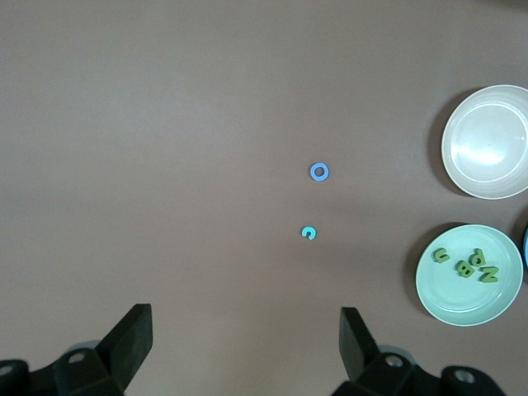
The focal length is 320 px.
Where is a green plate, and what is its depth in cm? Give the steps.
Location: (463, 293)
Edges: (469, 224), (469, 325)
Span in the image = 325 − 224 = 101 px
Physical span ≈ 19.8 cm
Depth = focal length × physical span / span in the image = 320 × 19.8 / 101 = 62.7 cm
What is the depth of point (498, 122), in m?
0.570
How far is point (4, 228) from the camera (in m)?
0.604
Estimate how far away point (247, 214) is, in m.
0.599
